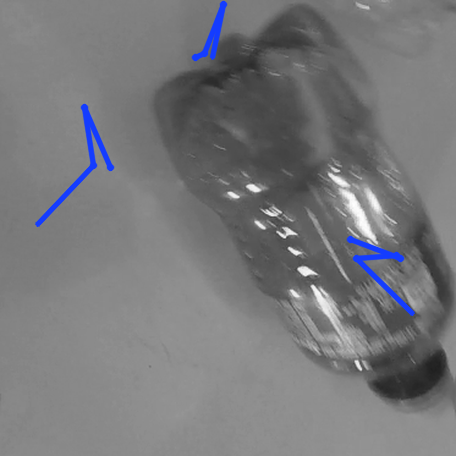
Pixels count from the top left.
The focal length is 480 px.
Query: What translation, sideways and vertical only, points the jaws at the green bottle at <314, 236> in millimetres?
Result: 25 millimeters right, then 7 millimeters up
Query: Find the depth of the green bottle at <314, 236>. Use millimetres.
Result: 130 millimeters
